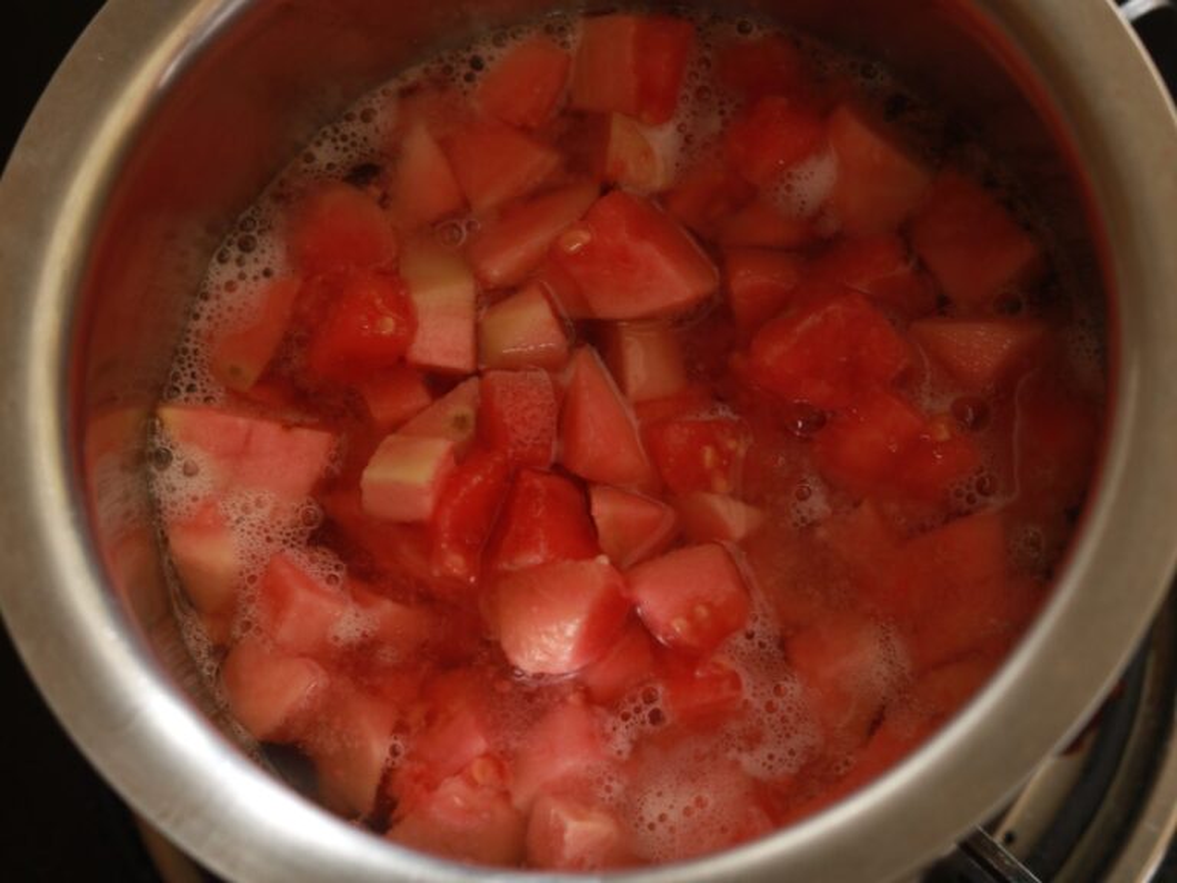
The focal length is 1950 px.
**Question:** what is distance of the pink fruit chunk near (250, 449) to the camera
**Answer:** 13.3in

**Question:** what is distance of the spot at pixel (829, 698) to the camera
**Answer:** 12.7in

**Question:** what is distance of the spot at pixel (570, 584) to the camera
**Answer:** 12.7in

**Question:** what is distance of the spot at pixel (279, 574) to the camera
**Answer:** 13.1in

